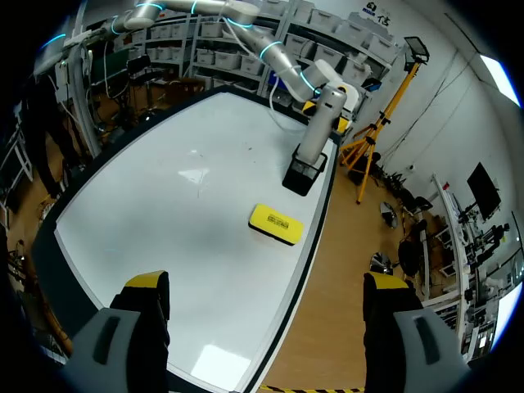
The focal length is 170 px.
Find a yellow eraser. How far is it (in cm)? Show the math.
Position in the image: (266, 220)
Edge pixels: (252, 213), (301, 236)
Apparent size = sqrt((301 - 252)**2 + (236 - 213)**2) = 54 px
True size ~ 11.1 cm
Depth = focal length * true size / apparent size = 170 * 11.1 / 54 = 34.9 cm
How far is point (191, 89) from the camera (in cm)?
164.6
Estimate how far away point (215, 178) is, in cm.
40.4
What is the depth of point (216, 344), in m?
0.207
